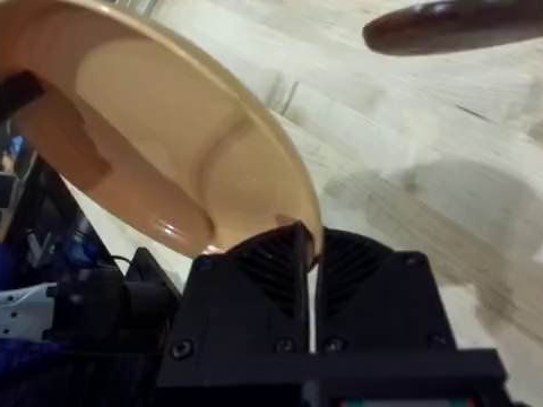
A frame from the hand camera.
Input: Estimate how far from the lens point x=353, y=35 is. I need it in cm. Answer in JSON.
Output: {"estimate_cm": 45.6}
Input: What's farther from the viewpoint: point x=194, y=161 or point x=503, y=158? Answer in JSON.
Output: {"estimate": "point x=503, y=158"}
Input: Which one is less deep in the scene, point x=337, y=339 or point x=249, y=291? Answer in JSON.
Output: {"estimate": "point x=337, y=339"}
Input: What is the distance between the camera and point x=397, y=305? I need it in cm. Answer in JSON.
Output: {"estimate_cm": 12.7}
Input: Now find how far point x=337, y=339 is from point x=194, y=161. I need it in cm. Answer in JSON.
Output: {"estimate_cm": 13.4}
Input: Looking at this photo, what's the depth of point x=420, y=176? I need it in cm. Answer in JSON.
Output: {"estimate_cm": 38.0}
